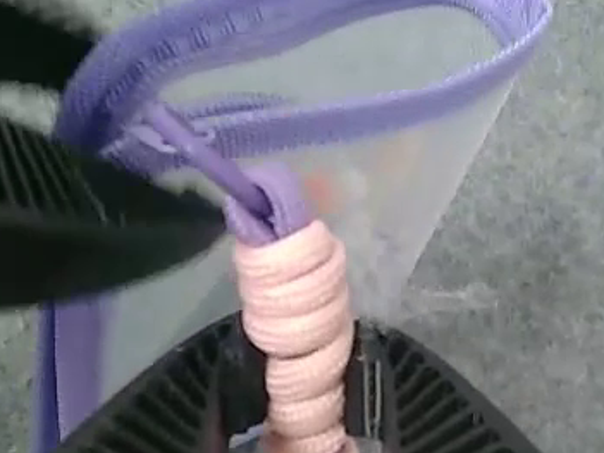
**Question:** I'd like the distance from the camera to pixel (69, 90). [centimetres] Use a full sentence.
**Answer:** The estimated depth of pixel (69, 90) from the camera is 15.1 cm.

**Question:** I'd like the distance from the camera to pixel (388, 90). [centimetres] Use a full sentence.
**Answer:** The estimated depth of pixel (388, 90) from the camera is 42.8 cm.

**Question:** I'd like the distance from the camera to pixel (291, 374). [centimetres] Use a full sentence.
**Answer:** The estimated depth of pixel (291, 374) from the camera is 12.3 cm.

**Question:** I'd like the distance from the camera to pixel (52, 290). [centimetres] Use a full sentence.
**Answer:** The estimated depth of pixel (52, 290) from the camera is 11.7 cm.

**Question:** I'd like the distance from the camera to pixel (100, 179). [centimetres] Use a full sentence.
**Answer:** The estimated depth of pixel (100, 179) from the camera is 12.7 cm.

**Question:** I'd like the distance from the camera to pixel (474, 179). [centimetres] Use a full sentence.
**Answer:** The estimated depth of pixel (474, 179) from the camera is 40.9 cm.

